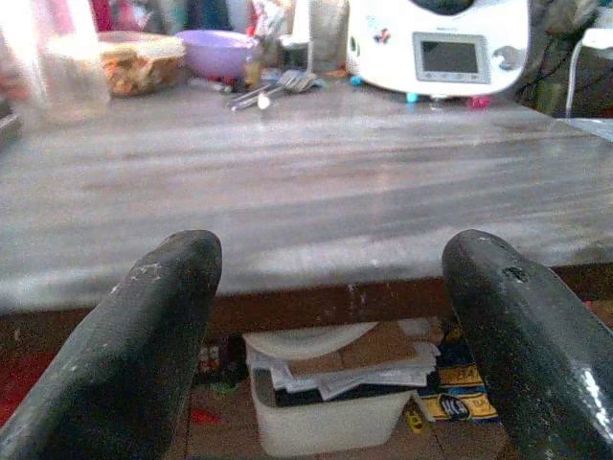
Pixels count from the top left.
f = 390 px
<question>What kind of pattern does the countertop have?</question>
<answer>Grey and white streaks, like marble</answer>
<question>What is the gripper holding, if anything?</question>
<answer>Nothing</answer>
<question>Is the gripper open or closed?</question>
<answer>Open</answer>
<question>How far does the counter near (288, 182) lie from the point of view of this shot?</question>
<answer>That's 333 millimetres.</answer>
